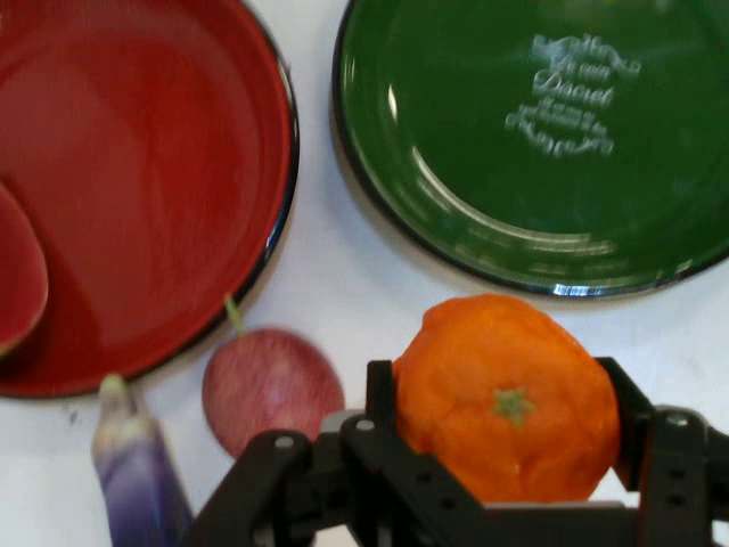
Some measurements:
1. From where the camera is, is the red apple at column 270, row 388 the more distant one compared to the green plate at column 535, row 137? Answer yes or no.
No
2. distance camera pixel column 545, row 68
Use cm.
Close to 35.5 cm.
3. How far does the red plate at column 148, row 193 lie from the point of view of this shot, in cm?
36.7 cm, roughly.
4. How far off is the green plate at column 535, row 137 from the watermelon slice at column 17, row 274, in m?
They're about 0.268 m apart.
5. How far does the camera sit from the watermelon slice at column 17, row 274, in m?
I'd estimate 0.346 m.
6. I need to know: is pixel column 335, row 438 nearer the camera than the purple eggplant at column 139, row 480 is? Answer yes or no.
Yes
